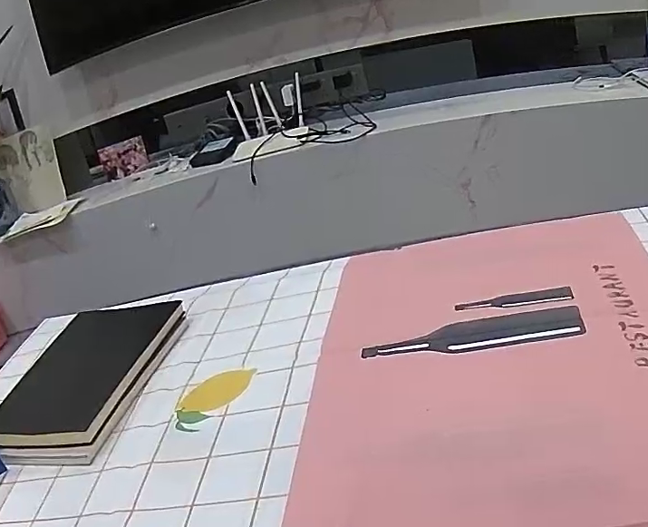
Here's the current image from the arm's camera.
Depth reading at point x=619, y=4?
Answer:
It's about 159.2 cm away.
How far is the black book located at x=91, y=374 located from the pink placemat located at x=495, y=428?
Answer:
Straight line: 36.4 cm.
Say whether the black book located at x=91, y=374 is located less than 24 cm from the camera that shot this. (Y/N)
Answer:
N
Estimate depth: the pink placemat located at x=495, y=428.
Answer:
It's 40.5 cm away.
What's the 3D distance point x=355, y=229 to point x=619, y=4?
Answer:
92.0 cm
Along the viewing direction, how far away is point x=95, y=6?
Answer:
Looks like 167.3 cm.
